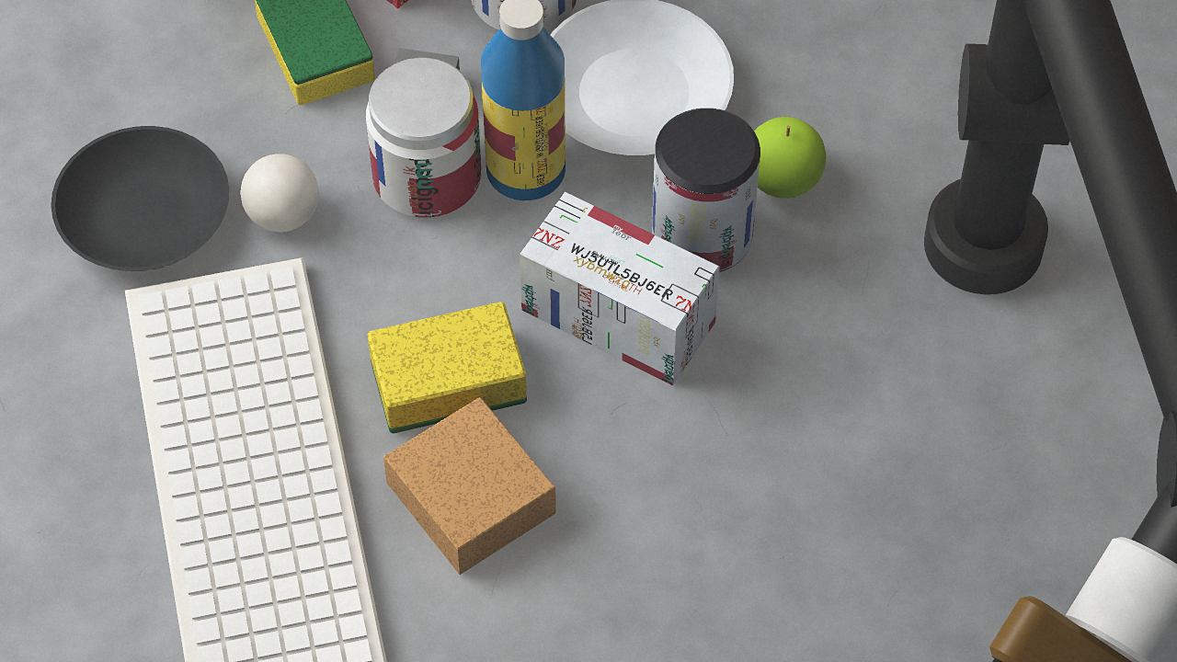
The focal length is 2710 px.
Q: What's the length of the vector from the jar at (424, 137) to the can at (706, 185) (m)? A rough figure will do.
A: 0.2m
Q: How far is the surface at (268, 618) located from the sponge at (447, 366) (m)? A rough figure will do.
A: 0.2m
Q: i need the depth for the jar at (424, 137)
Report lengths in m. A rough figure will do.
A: 1.9m
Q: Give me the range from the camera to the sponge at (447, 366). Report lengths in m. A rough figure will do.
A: 1.9m
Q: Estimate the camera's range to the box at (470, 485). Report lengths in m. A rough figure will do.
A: 1.8m
